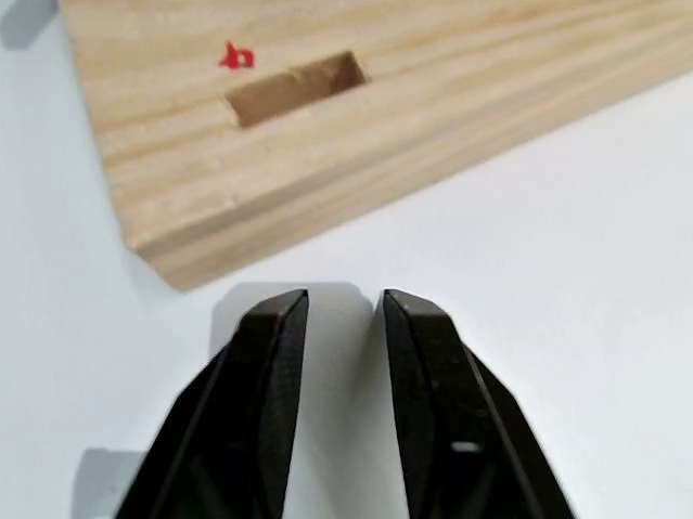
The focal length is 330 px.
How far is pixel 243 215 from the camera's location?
0.280 feet

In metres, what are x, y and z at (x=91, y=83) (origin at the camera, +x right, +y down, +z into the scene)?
(-0.068, -0.047, 0.090)

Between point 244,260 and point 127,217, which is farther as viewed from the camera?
point 244,260

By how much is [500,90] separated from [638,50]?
0.213ft

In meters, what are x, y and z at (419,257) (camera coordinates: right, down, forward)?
(0.026, -0.001, 0.116)

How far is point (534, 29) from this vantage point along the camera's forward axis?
0.351 feet

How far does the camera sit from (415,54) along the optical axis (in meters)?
0.099

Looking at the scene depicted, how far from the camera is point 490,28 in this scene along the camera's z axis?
105 millimetres

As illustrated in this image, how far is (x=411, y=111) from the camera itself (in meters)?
0.093

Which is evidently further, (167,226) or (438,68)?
(438,68)

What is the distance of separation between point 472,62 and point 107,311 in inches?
5.36

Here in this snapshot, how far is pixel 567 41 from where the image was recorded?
0.351 ft

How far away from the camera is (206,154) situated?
3.32 inches

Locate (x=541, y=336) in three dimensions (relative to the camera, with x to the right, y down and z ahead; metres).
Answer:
(0.065, 0.026, 0.108)

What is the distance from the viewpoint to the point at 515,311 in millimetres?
111

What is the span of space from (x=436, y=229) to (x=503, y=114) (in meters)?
0.041

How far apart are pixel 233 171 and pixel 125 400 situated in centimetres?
7.5

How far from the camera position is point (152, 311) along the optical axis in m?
0.106

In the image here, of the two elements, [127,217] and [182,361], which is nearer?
[127,217]

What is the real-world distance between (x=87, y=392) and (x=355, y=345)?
0.267ft

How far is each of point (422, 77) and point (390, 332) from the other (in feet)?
0.238
